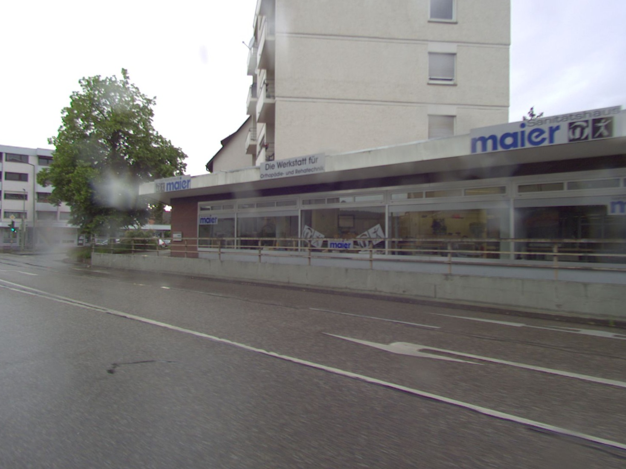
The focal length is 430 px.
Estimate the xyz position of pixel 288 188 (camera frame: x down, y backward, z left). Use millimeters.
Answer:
(-1791, -16825, 996)

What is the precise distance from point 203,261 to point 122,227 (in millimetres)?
13792

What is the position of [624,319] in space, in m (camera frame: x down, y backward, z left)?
(1.60, -8.62, -6.05)

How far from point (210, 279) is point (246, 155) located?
16715 millimetres

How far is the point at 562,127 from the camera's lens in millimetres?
9614

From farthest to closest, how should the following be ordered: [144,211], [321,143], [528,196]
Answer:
[144,211], [321,143], [528,196]

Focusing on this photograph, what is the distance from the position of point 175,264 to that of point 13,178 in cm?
5869

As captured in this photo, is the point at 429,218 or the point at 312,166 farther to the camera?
the point at 429,218

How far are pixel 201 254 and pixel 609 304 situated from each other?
13.8 meters

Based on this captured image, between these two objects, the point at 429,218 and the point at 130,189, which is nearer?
the point at 429,218

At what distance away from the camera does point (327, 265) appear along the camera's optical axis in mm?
15627

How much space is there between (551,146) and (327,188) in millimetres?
7436

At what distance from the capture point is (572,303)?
30.5ft

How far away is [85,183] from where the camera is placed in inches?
987

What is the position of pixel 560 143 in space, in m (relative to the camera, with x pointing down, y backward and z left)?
(-1.98, -9.73, -5.51)

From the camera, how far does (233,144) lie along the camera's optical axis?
1259 inches

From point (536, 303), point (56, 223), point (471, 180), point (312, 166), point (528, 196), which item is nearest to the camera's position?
point (536, 303)

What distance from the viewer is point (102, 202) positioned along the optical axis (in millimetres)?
28342

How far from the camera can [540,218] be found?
41.7 ft

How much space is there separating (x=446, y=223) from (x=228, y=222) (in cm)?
1125

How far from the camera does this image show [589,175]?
34.7ft

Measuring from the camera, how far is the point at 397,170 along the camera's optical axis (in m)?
13.2

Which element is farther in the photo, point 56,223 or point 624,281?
point 56,223
